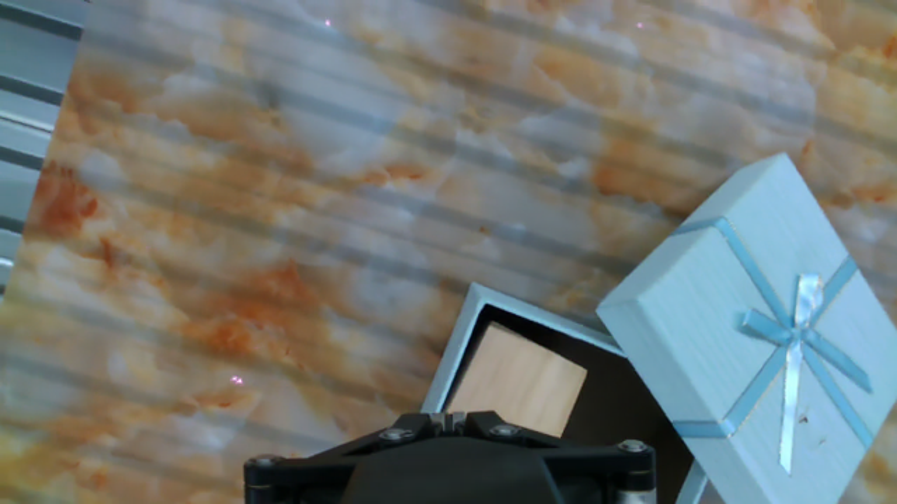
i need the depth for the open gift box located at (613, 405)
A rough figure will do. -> 35 centimeters.
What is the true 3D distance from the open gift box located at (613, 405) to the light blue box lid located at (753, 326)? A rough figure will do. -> 9 centimeters.
